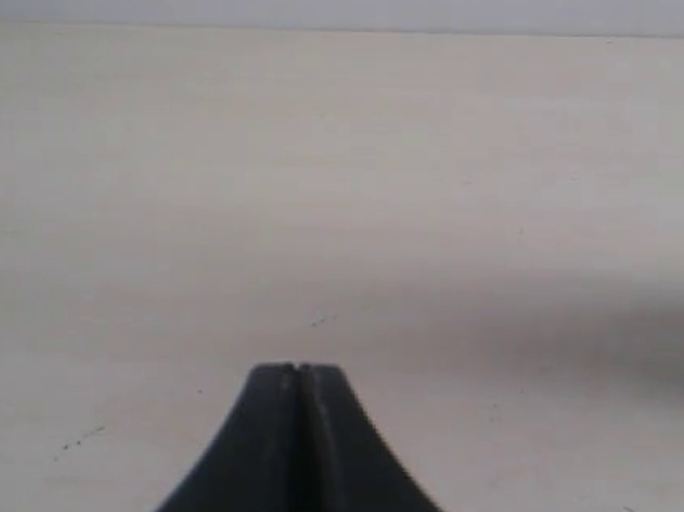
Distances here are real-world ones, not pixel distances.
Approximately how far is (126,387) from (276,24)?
407 millimetres

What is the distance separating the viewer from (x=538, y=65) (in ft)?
2.010

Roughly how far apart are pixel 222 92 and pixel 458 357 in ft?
0.971

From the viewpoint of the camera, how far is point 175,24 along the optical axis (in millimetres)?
664

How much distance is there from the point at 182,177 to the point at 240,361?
0.161 metres

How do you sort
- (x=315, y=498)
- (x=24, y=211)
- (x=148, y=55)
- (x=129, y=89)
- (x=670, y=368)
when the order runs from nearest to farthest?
(x=315, y=498) → (x=670, y=368) → (x=24, y=211) → (x=129, y=89) → (x=148, y=55)

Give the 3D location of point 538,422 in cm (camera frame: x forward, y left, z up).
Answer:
(33.9, -8.1, -6.9)

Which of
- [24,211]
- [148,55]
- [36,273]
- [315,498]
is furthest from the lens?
[148,55]

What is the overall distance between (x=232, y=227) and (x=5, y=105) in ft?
0.734

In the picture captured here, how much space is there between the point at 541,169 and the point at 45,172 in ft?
1.006

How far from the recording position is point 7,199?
45.5 cm

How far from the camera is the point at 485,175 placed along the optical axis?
0.488 m

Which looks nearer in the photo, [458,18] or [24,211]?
[24,211]

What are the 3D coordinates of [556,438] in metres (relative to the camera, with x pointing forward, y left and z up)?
(0.333, -0.087, -0.074)

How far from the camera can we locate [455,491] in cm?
31.1

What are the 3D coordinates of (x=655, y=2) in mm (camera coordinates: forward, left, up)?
(642, -250, 203)

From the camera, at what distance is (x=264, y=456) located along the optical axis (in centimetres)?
8.9

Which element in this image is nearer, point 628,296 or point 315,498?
point 315,498

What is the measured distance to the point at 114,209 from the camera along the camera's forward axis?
17.74 inches

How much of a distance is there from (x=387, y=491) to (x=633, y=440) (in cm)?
28.0

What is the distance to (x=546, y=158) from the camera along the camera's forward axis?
0.506 metres

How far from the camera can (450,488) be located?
0.313m
